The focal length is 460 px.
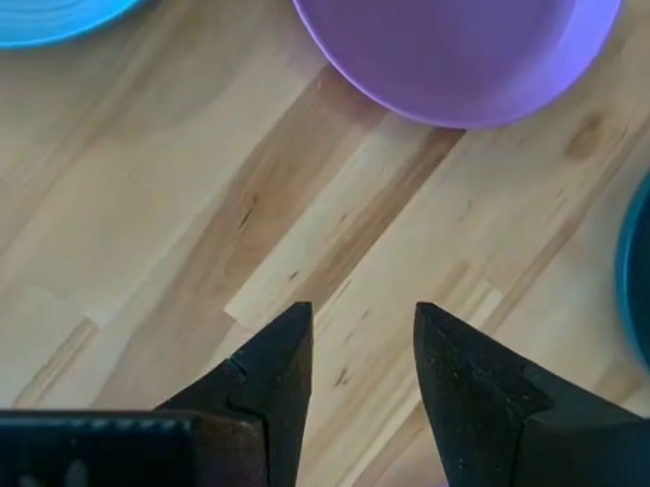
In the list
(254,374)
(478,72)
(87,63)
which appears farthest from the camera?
(478,72)

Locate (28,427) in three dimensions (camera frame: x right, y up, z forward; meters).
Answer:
(-0.023, -0.014, 0.034)

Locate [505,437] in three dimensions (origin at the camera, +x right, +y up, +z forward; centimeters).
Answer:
(2.6, -2.8, 6.4)

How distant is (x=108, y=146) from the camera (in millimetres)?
240

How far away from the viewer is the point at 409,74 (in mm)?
256

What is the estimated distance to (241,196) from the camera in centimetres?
25.4

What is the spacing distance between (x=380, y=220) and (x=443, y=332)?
185 mm

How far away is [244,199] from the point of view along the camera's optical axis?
25.4 cm

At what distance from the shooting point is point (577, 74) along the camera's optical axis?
0.830 feet

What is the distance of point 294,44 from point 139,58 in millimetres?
83

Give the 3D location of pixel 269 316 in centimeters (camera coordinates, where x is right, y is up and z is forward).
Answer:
(-3.2, -4.3, 26.3)

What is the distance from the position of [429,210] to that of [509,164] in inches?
2.33

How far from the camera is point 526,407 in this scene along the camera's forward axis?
0.060 m

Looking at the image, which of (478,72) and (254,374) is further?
(478,72)

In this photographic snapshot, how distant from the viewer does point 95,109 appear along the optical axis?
237 mm

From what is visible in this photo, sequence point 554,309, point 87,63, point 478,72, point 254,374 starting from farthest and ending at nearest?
point 554,309
point 478,72
point 87,63
point 254,374

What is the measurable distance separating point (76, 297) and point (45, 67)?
120mm

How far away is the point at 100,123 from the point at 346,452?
237 millimetres

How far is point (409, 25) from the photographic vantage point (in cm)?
26.0

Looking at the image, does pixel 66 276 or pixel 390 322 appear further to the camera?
pixel 390 322

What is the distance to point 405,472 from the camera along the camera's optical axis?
0.943 ft

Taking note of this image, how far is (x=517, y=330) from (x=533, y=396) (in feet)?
0.820
